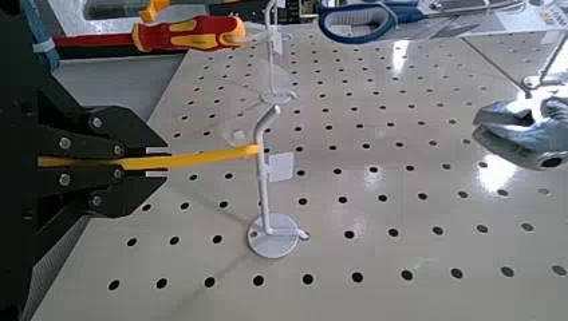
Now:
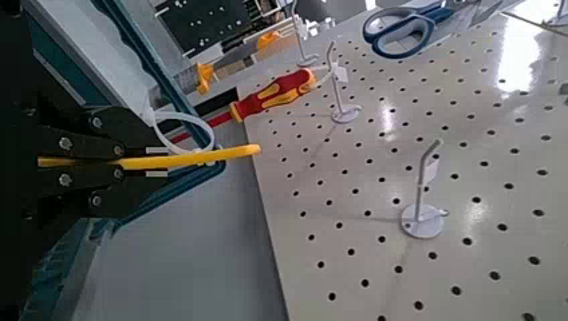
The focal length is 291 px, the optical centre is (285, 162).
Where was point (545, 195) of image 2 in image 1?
[425, 258]
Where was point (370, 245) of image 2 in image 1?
[200, 241]
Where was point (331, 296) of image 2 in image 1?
[113, 284]
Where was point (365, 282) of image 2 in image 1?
[161, 283]
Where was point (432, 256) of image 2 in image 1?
[257, 281]
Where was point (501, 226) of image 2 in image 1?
[356, 276]
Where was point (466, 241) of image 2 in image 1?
[307, 278]
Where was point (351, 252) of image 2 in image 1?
[174, 241]
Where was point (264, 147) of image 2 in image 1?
[175, 99]
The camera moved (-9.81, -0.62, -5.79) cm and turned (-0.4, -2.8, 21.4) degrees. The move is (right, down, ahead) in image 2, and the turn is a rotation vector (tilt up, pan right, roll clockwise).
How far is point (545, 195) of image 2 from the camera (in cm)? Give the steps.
Match in image 1: (425, 258)
Lens distortion: small
Without the rotation = (425, 258) rotated by (0.4, 2.8, -21.4) degrees = (468, 197)
Shift in x = 468 - 545 = -77 px
Pixels from centre = 468 - 285 = 183 px
Depth = (focal length · move right - pixels from centre · move ahead) / shift = (291 · (-9.81) - 183 · (-5.79)) / (-77) = (-2854.71 - (-1059.57)) / (-77) = -1795.14 / (-77) = 23.3 cm
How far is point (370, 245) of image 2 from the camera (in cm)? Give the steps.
Match in image 1: (200, 241)
Lens distortion: small
Without the rotation = (200, 241) rotated by (0.4, 2.8, -21.4) degrees = (249, 261)
Shift in x = 249 - 370 = -121 px
Pixels from centre = 249 - 285 = -36 px
Depth = (focal length · move right - pixels from centre · move ahead) / shift = (291 · (-9.81) - (-36) · (-5.79)) / (-121) = (-2854.71 - 208.44) / (-121) = -3063.15 / (-121) = 25.3 cm
